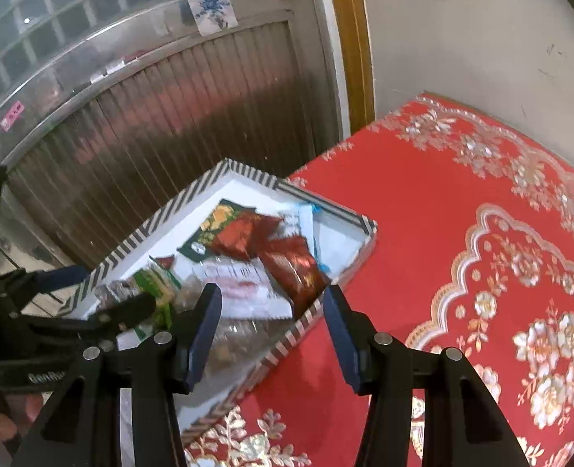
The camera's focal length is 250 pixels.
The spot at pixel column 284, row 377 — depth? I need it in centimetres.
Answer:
17.6cm
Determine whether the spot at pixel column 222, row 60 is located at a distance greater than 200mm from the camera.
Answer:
Yes
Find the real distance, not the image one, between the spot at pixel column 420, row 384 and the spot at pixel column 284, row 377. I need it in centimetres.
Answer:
13.6cm
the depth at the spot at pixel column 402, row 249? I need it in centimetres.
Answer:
23.0cm
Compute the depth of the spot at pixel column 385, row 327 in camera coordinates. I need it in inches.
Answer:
7.4in
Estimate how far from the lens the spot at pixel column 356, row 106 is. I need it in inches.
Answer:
23.8in
